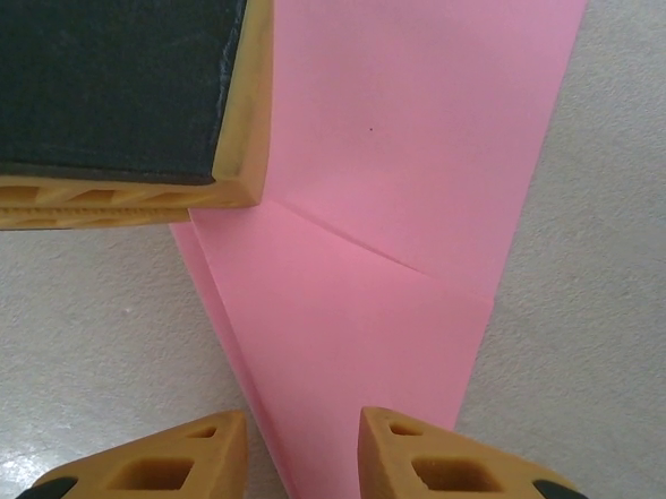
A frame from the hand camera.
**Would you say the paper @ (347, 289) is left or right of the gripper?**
right

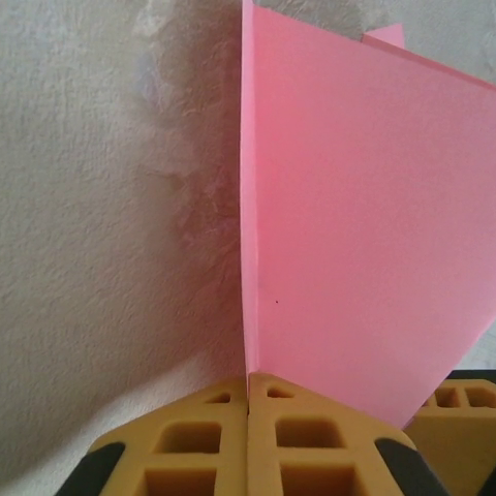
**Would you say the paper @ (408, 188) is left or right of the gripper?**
right

